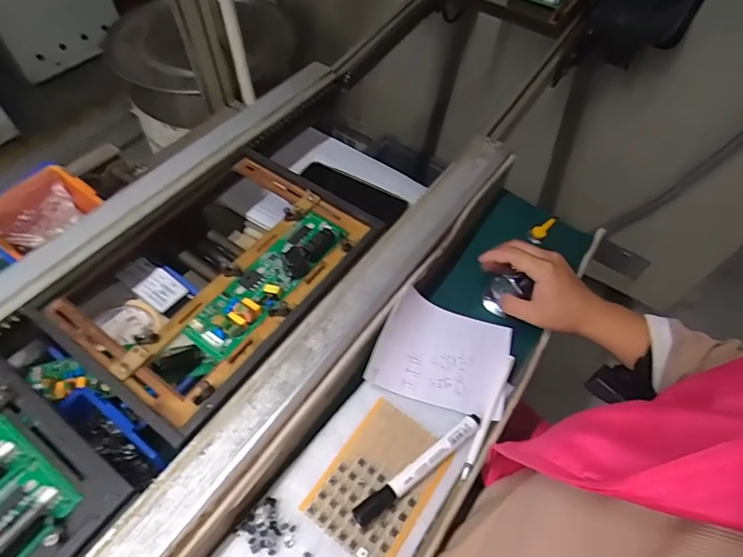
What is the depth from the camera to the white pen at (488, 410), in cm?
43.1
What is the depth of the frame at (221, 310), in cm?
47.0
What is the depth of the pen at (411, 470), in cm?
39.4
